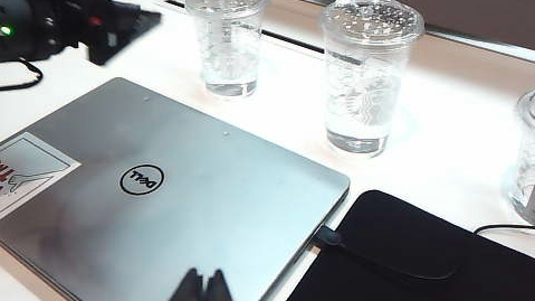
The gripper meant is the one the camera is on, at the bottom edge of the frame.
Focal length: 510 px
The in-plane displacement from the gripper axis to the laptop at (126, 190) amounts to 4.5 in to the left and 9.3 in down.
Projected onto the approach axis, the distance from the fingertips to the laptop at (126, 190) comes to 11.2 in.
